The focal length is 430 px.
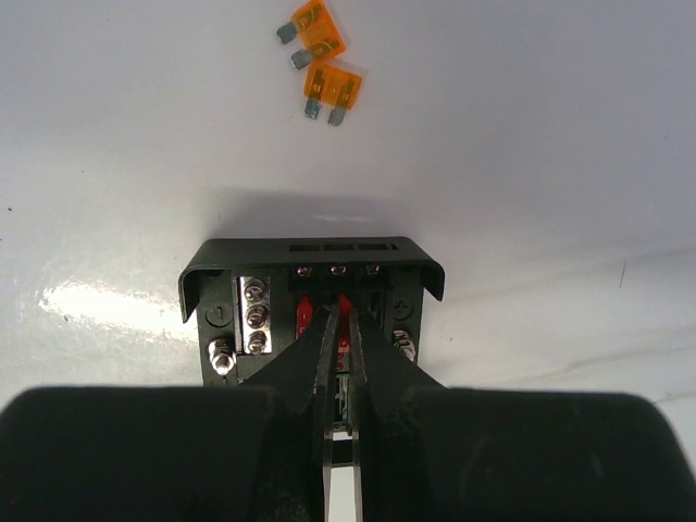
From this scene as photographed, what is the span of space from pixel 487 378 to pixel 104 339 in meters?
0.170

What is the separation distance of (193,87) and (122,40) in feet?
0.082

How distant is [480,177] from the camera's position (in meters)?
0.170

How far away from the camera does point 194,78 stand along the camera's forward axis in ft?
0.471

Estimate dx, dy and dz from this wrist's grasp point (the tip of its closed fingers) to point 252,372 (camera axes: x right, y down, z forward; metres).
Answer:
(-0.031, 0.022, 0.009)

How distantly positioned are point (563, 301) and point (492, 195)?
0.065m

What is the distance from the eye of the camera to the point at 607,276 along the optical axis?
19.5cm

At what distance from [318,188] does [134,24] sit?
80mm

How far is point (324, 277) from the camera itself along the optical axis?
15.3 cm

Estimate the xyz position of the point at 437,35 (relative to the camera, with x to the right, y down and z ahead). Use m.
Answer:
(0.031, -0.081, 0.150)

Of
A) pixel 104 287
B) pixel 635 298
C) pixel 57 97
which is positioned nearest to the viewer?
pixel 57 97

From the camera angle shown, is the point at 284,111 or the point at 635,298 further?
the point at 635,298

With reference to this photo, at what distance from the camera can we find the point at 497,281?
18.7 cm

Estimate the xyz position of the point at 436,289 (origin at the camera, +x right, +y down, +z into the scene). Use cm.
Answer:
(3.0, 0.9, 15.2)

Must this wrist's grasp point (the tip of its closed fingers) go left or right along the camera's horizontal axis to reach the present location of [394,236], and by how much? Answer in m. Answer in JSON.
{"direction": "right", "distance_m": 0.023}

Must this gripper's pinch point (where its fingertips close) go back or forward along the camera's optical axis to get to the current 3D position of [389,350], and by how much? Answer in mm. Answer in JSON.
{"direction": "back", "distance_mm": 49}

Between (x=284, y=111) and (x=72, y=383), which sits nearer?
(x=284, y=111)

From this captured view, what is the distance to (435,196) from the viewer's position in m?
0.170

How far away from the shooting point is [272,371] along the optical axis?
0.087m

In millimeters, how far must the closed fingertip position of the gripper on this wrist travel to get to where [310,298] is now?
11

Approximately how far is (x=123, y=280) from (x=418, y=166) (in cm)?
12.2

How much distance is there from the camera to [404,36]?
149 millimetres

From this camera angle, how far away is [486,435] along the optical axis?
0.103 feet

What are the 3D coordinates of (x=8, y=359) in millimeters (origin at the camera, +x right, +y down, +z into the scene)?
(-136, 38, 167)

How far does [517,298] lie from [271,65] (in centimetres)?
14.0

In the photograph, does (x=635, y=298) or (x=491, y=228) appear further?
(x=635, y=298)

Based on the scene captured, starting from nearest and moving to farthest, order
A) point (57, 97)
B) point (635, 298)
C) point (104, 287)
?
1. point (57, 97)
2. point (104, 287)
3. point (635, 298)
